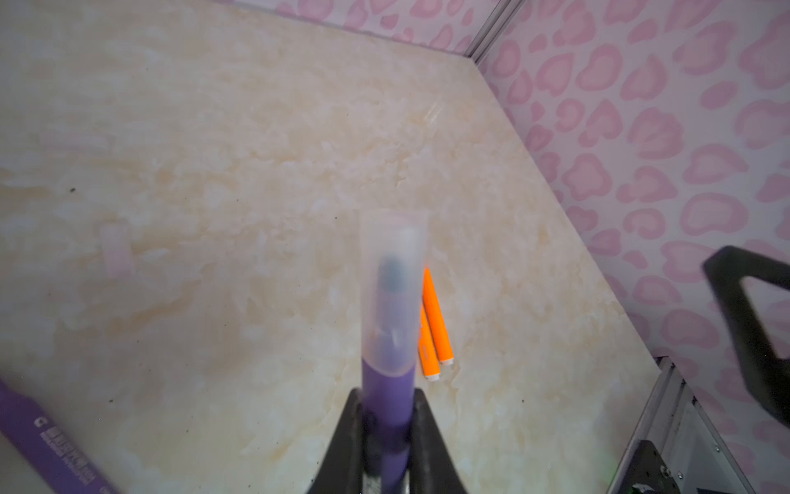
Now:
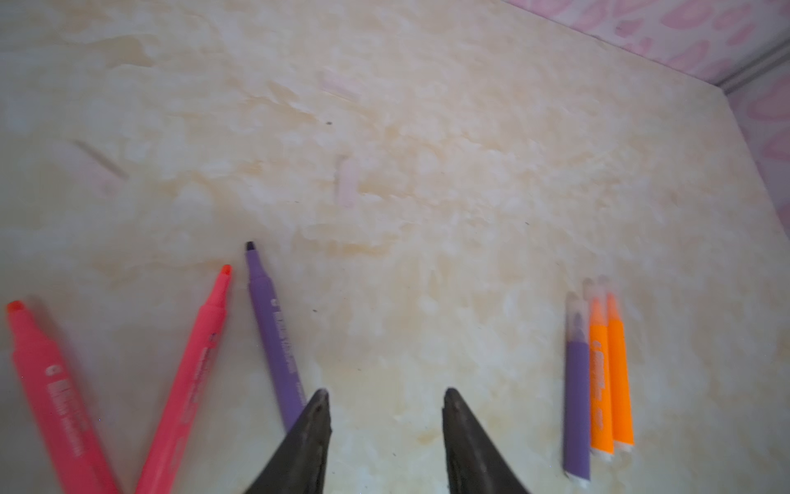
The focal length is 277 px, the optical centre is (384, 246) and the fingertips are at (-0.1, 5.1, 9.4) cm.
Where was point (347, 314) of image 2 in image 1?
[156, 384]
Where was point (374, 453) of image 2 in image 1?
out of view
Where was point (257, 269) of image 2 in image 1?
[5, 395]
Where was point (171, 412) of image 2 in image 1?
out of view
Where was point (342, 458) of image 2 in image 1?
out of view
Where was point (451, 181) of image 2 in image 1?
[248, 205]
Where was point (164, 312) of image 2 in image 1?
out of view
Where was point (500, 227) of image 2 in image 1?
[310, 230]
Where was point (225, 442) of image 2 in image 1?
out of view
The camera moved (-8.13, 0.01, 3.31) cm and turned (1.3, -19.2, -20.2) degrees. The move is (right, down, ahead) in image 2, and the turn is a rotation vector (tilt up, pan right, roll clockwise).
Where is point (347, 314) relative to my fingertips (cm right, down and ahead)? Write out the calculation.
Match in image 1: (156, 384)
Lens distortion: small
With the camera's turn undone = (156, 384) rotated by (-1.3, 19.2, 20.2) degrees = (253, 307)
Shift in x = 253 - 347 = -94 px
Pixels from centre = 253 - 384 = -131 px
Depth = (focal length * move right - pixels from centre * move ahead) / shift = (277 * (-8.13) - (-131) * 3.31) / (-94) = (-2252.01 - (-433.61)) / (-94) = -1818.4 / (-94) = 19.3 cm
Right of the camera ~ -2.6 cm
Down from the camera ~ 4.5 cm
Offset = (right, down, depth) - fingertips = (-2.6, 4.5, 19.3) - (-0.1, 5.1, 9.4) = (-2.5, -0.6, 9.9) cm
Between the fingers? no
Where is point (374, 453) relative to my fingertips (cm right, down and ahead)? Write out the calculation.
Match in image 1: out of view, so can't triangulate
Depth ~ 18.0 cm
Right of the camera ~ -0.7 cm
Down from the camera ~ 12.6 cm
Offset = (right, down, depth) - fingertips = (-0.7, 12.6, 18.0) - (-0.1, 5.1, 9.4) = (-0.6, 7.5, 8.6) cm
Between the fingers? no
